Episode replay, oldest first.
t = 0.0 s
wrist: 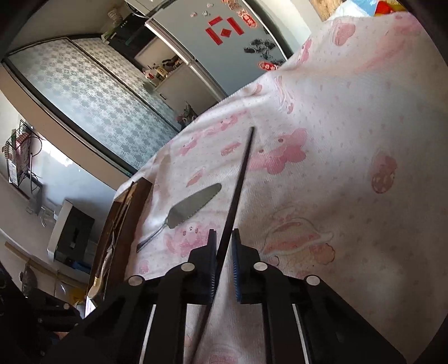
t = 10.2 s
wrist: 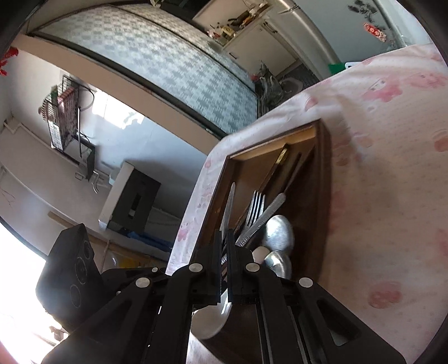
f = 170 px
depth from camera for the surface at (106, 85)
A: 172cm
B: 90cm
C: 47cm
C: 47cm
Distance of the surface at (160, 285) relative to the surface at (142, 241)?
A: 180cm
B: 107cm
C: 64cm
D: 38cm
B: 107cm
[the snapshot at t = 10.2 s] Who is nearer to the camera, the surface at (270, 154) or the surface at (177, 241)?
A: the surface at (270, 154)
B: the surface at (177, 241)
A: the surface at (270, 154)
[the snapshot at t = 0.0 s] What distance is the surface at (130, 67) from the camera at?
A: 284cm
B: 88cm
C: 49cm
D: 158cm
D: 158cm
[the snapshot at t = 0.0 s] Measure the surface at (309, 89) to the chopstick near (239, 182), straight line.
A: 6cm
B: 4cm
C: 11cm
C: 11cm
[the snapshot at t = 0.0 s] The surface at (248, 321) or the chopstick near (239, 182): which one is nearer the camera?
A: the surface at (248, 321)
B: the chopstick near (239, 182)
A: the surface at (248, 321)
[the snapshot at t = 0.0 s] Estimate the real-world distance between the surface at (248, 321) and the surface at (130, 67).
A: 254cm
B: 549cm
A: 254cm
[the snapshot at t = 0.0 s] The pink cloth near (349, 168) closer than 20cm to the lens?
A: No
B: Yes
B: Yes
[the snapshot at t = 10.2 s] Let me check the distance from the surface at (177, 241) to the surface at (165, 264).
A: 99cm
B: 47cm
A: 99cm
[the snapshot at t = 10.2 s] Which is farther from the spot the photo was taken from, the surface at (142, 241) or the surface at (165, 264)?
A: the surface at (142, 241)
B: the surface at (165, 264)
B: the surface at (165, 264)
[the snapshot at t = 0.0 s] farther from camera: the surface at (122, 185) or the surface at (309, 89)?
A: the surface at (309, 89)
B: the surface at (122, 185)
B: the surface at (122, 185)
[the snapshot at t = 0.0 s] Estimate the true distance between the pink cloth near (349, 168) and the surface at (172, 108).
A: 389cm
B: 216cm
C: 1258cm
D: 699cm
B: 216cm
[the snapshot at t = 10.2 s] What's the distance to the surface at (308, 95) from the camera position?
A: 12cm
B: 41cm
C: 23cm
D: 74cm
C: 23cm
